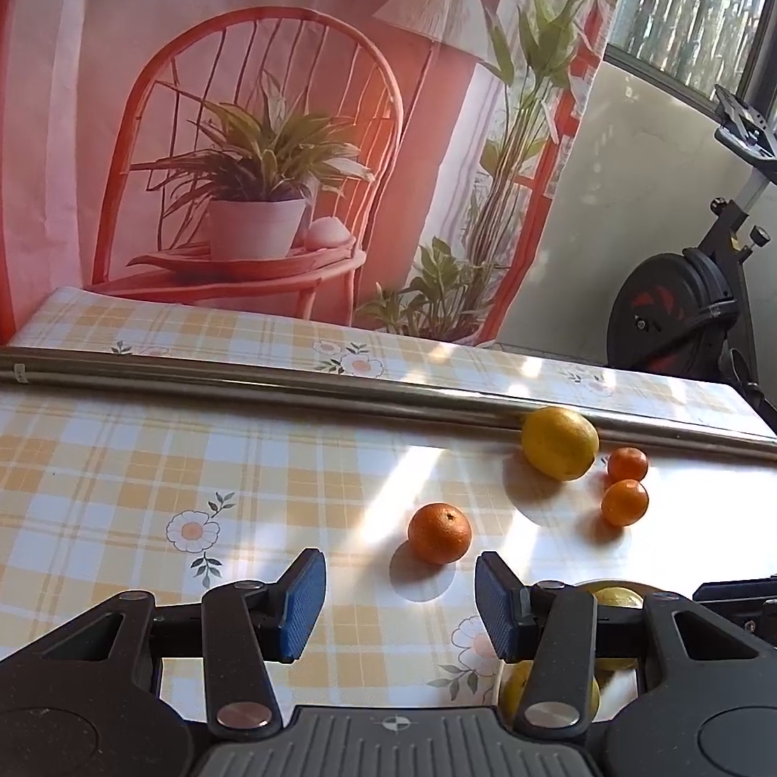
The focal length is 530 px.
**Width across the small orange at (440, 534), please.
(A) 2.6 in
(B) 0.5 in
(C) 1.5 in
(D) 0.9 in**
C

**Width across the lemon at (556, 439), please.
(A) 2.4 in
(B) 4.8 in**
A

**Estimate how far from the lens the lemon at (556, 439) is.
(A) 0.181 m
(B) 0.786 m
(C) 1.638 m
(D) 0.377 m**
D

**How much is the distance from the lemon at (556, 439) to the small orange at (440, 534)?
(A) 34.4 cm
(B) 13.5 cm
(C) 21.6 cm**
B

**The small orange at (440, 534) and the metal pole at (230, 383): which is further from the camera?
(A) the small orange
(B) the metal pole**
B

